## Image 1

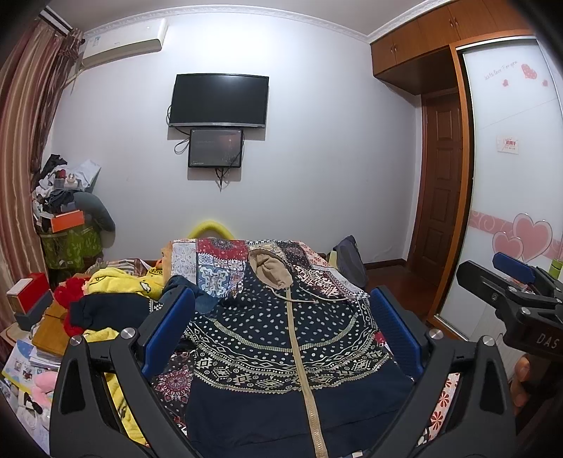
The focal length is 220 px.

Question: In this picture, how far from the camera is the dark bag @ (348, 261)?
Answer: 1.71 metres

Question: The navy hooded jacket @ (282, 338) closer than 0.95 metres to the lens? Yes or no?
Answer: yes

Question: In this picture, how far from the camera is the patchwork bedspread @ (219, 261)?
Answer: 0.81 metres

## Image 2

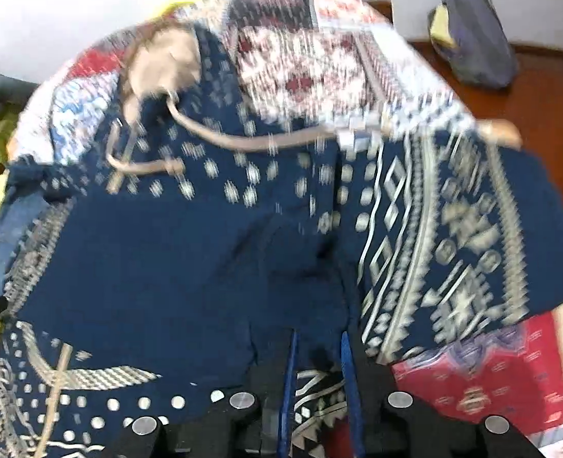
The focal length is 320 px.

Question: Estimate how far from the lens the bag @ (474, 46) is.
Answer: 0.87 metres

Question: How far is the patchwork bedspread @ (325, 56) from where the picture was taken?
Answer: 0.38 metres

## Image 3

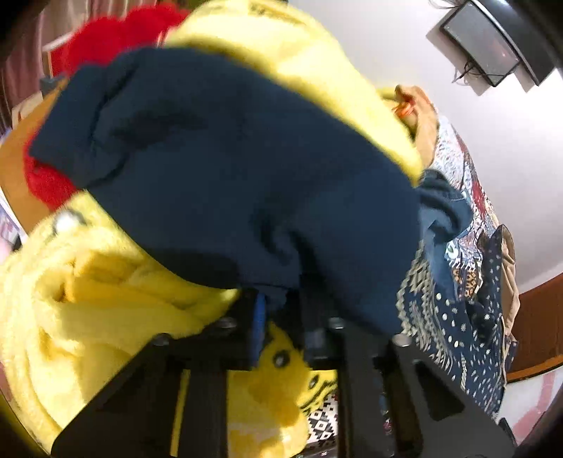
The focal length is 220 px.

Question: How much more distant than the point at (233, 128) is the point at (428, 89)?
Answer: 0.62 metres

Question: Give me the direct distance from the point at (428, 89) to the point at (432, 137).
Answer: 0.89 metres

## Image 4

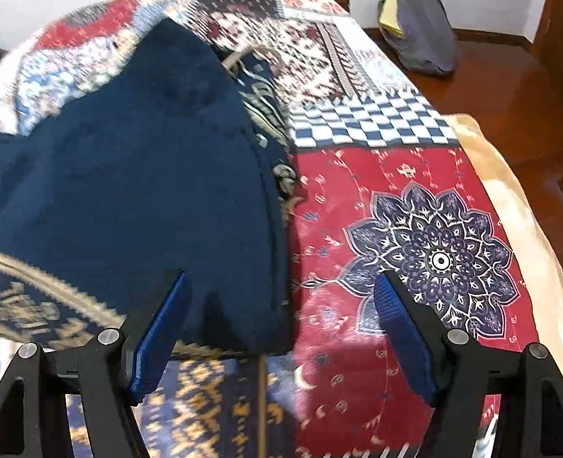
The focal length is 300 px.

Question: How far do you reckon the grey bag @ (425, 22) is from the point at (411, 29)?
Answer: 0.07 metres

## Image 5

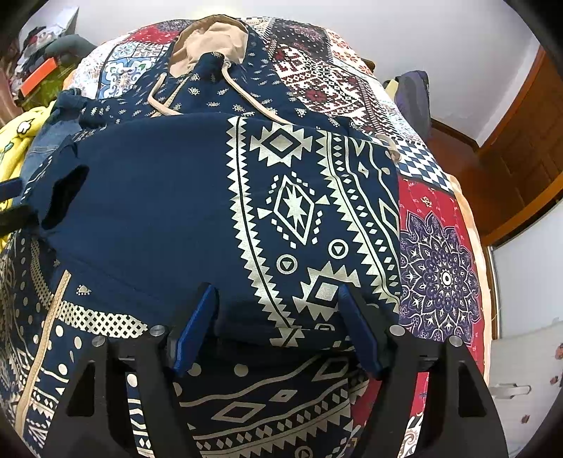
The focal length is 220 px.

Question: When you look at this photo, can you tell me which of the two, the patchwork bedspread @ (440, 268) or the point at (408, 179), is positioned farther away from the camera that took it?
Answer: the point at (408, 179)

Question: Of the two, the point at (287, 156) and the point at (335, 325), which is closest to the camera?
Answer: the point at (335, 325)

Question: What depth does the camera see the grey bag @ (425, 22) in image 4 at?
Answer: 0.91 metres

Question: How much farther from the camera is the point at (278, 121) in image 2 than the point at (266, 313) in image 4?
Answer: 0.09 metres

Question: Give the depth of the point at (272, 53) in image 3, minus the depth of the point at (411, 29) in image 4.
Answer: -0.87 metres

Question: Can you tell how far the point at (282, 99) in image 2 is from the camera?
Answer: 0.35 metres

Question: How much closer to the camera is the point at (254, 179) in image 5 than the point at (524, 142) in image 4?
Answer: 0.70 metres

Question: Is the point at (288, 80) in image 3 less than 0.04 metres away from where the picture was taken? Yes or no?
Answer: no

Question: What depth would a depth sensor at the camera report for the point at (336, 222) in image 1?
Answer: 1.85 metres

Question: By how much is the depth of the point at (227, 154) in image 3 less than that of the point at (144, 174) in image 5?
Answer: 0.06 metres

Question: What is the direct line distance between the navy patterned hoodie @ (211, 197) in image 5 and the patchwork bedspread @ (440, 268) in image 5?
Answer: 0.18 metres

